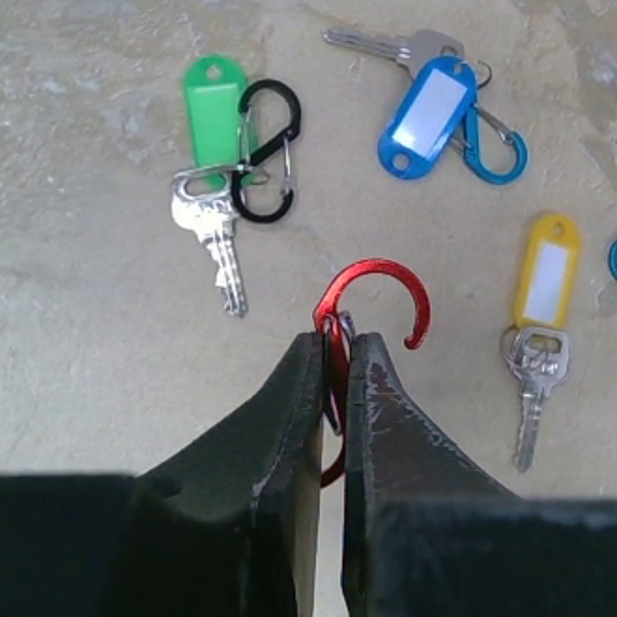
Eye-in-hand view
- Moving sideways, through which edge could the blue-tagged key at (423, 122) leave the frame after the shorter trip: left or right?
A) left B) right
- B)
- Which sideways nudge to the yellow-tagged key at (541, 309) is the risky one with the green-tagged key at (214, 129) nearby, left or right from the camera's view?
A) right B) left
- B)
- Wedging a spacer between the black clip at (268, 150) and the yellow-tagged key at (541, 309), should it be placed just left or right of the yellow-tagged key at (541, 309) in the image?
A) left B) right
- A)
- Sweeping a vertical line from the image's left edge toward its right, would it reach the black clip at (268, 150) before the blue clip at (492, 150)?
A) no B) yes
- B)
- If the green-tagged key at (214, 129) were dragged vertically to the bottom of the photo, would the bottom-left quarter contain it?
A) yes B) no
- A)
